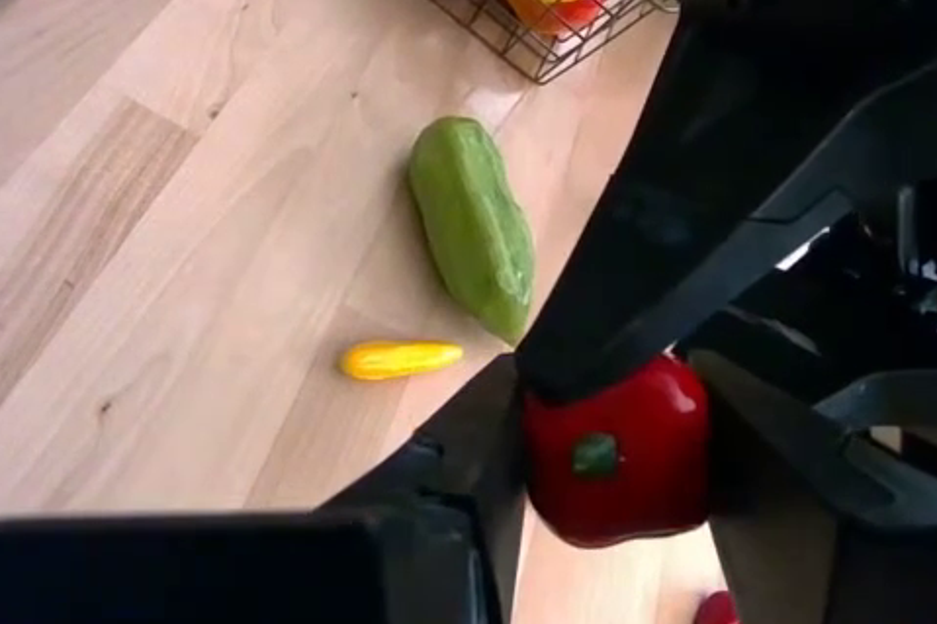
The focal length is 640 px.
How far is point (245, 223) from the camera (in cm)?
30.6
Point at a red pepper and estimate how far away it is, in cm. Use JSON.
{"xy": [615, 445], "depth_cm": 8.8}
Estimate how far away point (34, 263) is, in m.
0.254
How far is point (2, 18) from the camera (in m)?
0.276
